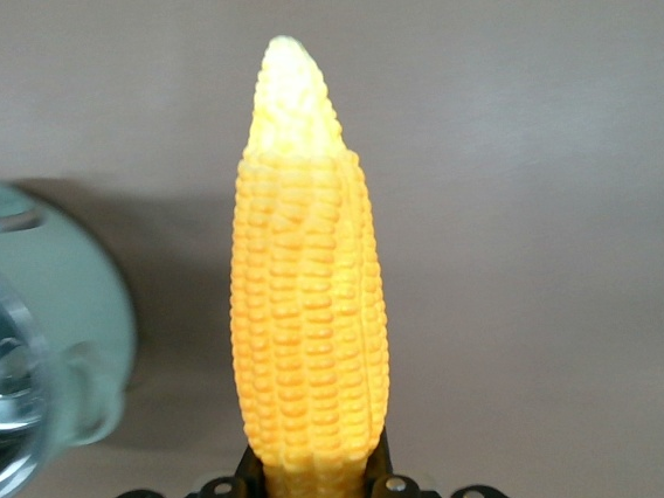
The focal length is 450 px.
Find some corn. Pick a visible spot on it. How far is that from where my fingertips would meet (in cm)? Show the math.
Where the fingertips would meet: at (321, 447), depth ≈ 16.4 cm
Corn: at (308, 304), depth ≈ 11.6 cm
Ahead = object depth - fingertip depth = 11.6 - 16.4 = -4.8 cm
Right of the fingertips ≈ 0.0 cm
Down from the fingertips ≈ -5.4 cm
Total distance = sqrt(ahead^2 + right^2 + down^2) = sqrt((-4.8)^2 + 0.0^2 + (-5.4)^2) = 7.2 cm
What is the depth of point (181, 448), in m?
0.451
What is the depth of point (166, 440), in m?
0.448
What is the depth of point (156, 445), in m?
0.451
